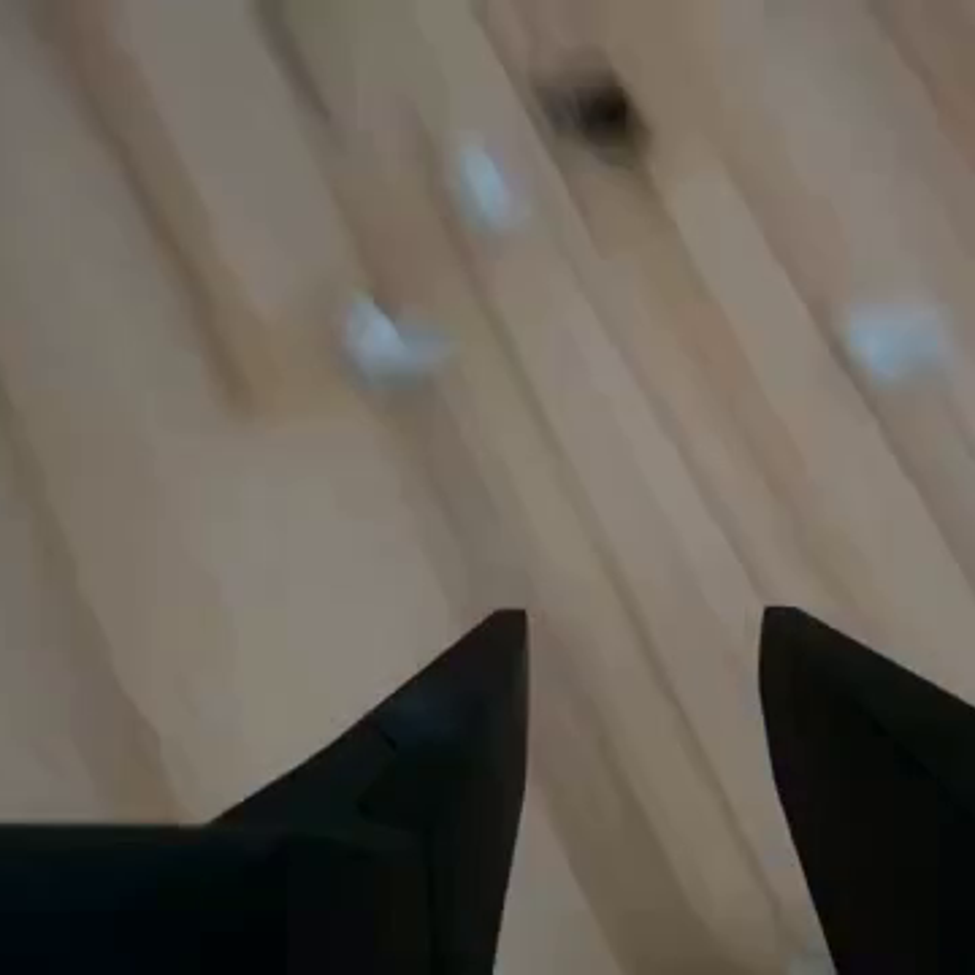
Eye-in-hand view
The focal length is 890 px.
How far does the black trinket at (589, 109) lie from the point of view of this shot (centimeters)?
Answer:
29.2 cm.
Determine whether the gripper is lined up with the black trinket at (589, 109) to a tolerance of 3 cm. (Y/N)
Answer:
N.
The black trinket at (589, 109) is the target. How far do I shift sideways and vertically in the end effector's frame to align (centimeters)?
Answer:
Right 0.1 cm, up 7.1 cm.
